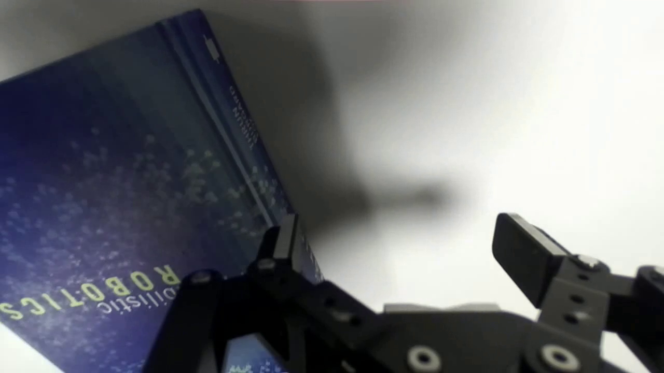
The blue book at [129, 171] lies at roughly 16.8 centimeters from the camera.
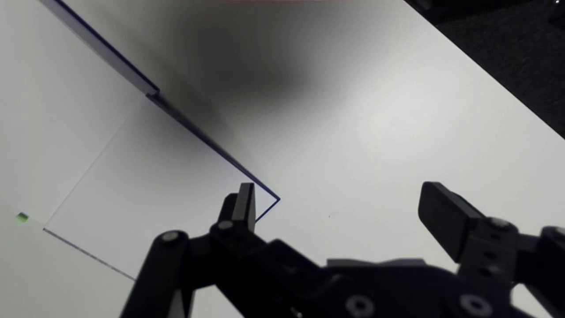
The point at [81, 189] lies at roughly 40.3 centimeters from the camera.
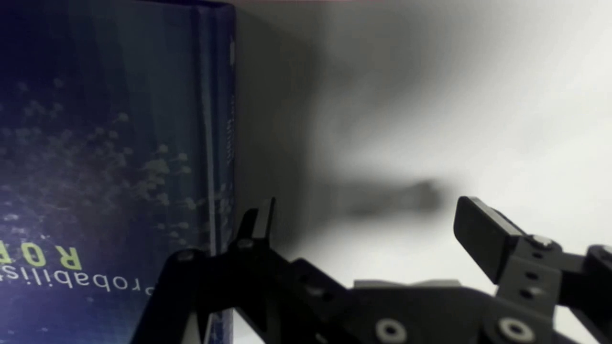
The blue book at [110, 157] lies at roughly 13.3 centimeters from the camera.
